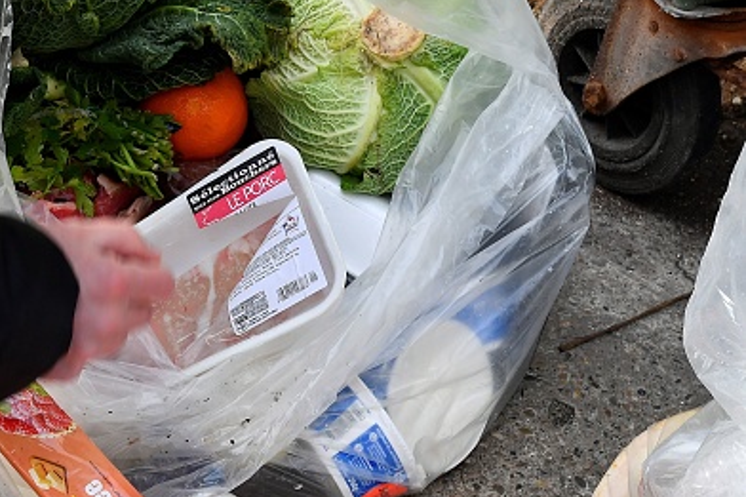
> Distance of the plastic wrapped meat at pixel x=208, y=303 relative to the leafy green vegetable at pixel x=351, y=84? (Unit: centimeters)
The plastic wrapped meat at pixel x=208, y=303 lies at a distance from the leafy green vegetable at pixel x=351, y=84 of about 20.5 cm.
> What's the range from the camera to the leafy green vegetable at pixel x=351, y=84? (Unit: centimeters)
In camera coordinates, the leafy green vegetable at pixel x=351, y=84 has a depth of 151.2 cm.
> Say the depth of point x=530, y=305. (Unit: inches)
Point x=530, y=305 lies at roughly 56.8 in from the camera.
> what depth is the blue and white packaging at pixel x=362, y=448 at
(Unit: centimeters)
The blue and white packaging at pixel x=362, y=448 appears at a camera distance of 137.7 cm.
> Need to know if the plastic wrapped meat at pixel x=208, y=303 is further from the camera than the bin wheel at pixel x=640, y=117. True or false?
false
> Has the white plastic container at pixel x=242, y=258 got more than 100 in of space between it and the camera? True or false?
false
